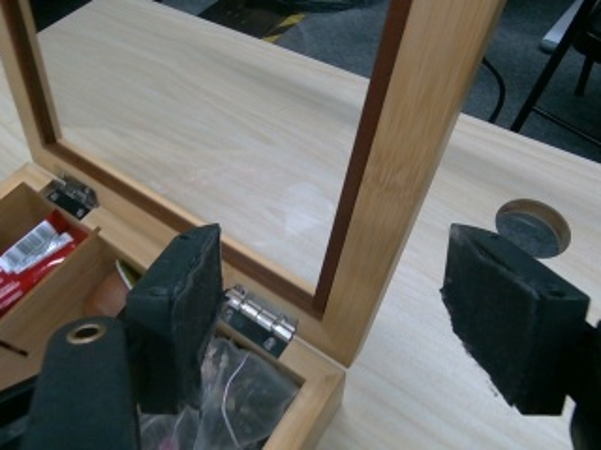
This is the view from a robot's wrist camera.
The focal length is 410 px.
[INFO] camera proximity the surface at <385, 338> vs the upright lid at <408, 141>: upright lid at <408, 141>
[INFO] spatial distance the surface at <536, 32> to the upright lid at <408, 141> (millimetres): 1670
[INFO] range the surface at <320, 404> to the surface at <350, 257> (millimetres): 66
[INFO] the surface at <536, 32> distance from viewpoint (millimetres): 1425
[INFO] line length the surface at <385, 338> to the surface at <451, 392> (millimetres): 47
